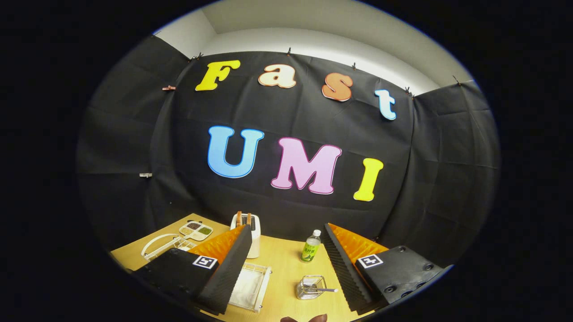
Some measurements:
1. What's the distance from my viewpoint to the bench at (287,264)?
Its depth is about 49.3 centimetres.
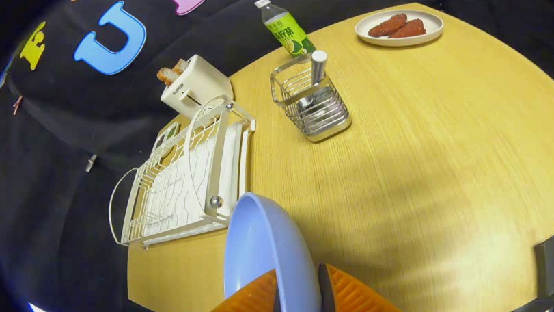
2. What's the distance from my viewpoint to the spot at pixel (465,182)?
Its depth is about 17.4 centimetres.
